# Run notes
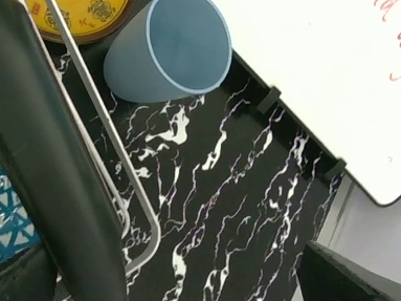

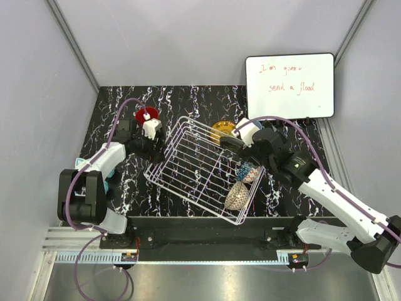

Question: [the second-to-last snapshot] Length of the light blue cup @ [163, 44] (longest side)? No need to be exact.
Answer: Approx. 11 centimeters.

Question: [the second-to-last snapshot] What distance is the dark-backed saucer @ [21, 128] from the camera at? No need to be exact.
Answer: Approx. 11 centimeters.

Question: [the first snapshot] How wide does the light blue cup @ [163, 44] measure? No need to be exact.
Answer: Approx. 8 centimeters.

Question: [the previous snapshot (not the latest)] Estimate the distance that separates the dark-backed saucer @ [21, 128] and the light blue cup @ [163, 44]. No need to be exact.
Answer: Approx. 28 centimeters.

